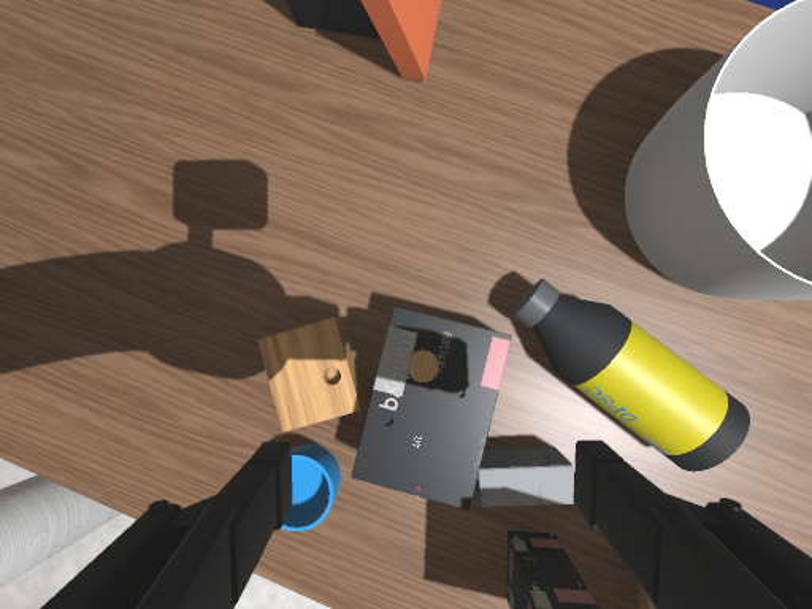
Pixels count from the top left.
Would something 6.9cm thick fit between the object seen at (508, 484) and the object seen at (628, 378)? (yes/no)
No.
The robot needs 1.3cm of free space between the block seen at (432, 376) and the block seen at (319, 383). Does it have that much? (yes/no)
No.
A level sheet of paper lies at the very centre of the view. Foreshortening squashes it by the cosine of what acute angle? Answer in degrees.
4
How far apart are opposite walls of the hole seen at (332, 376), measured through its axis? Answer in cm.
1.2
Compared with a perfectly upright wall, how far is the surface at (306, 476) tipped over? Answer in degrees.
90
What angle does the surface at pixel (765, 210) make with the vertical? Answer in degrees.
90
